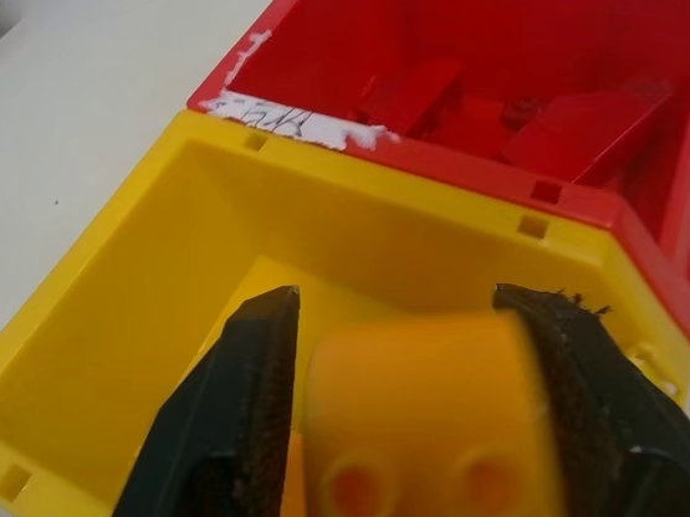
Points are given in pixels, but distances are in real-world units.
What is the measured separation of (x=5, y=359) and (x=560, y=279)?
15.0 cm

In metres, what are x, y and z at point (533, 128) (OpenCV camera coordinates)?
(0.073, -0.050, 0.186)

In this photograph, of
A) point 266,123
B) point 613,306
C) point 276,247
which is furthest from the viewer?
point 276,247

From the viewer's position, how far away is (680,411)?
6.5 centimetres

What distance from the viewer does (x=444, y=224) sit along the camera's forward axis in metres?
0.132

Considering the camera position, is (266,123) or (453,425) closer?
(453,425)

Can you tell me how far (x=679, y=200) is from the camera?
148 mm

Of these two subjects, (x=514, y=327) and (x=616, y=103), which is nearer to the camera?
(x=514, y=327)

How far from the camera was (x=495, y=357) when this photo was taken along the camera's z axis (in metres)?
0.080

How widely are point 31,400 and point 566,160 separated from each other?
18.9 cm

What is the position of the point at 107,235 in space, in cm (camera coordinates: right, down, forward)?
(-7.1, -0.7, 14.9)

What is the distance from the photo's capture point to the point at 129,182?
0.514 feet

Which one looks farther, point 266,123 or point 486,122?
point 486,122

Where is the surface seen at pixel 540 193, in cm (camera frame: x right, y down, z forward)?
(5.1, -1.7, 12.7)

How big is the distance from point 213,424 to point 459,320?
0.046 meters

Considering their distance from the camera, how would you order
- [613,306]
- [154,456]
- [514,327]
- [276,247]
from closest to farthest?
[154,456] → [514,327] → [613,306] → [276,247]

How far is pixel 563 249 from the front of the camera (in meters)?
0.120

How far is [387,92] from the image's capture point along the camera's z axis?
216 mm

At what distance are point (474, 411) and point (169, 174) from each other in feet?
0.413

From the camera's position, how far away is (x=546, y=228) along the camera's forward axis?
0.124 m

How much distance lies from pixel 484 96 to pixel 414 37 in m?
0.043

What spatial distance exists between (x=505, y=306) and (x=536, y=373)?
0.024 m

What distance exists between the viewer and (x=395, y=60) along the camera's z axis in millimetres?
242
